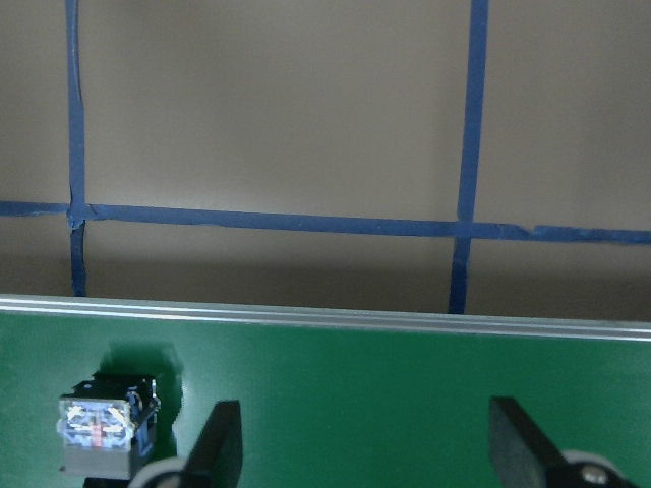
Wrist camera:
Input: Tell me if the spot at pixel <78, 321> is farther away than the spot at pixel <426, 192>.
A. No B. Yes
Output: A.
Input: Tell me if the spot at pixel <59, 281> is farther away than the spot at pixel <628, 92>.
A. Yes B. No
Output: A.
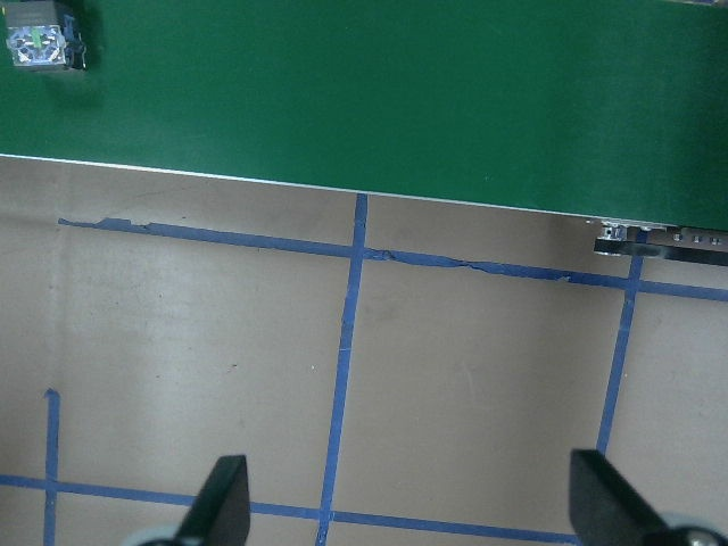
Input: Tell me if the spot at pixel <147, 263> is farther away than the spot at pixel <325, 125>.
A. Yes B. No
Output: A.
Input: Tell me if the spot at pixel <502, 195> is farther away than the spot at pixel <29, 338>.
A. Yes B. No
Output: B.
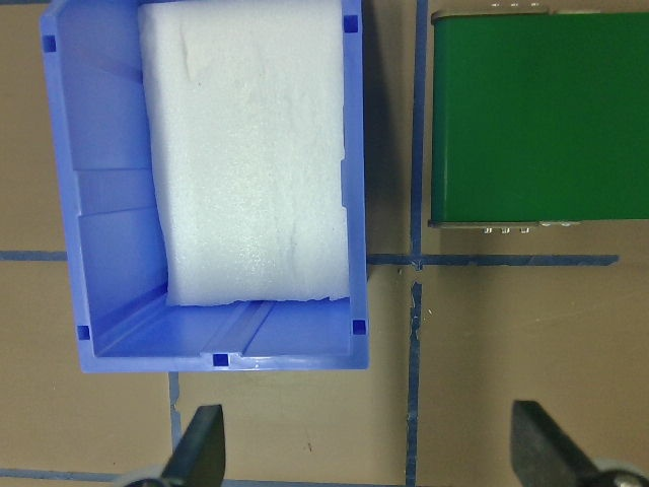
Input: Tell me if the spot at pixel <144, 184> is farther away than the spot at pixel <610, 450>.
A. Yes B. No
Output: B.
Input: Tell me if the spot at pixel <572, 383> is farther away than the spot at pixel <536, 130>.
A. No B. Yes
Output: B.
